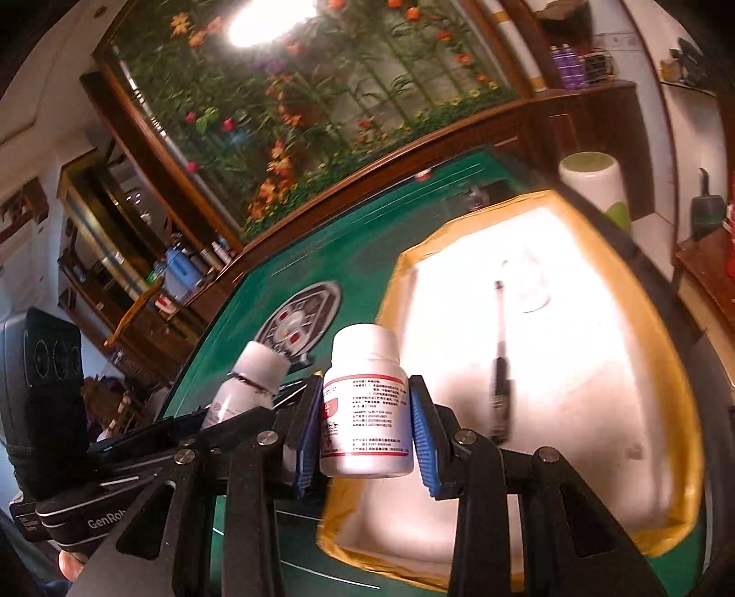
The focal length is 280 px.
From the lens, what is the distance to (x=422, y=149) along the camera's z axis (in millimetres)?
1110

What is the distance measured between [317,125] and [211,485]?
4.827ft

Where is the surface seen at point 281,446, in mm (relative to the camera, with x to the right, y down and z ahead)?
(-25, 41, 75)

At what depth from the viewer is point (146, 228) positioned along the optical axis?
6.104ft

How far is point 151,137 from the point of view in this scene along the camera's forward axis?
1123 mm

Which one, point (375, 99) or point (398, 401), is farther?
point (375, 99)

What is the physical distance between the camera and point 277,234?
1483mm

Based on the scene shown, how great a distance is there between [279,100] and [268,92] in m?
0.080

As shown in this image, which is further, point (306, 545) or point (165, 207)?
point (165, 207)

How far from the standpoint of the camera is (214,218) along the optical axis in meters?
1.485

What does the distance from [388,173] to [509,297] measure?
1169 millimetres

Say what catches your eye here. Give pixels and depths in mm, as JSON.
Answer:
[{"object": "black pen", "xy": [501, 368], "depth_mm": 176}]

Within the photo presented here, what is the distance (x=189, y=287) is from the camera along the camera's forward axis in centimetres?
173.9

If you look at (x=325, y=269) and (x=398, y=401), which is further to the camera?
(x=325, y=269)

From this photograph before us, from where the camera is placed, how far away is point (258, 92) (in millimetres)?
1019

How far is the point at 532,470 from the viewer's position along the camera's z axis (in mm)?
61

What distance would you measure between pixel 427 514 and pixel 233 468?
0.127 m

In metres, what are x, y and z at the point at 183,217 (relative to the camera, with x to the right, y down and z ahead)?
(-1.200, -0.599, 1.499)
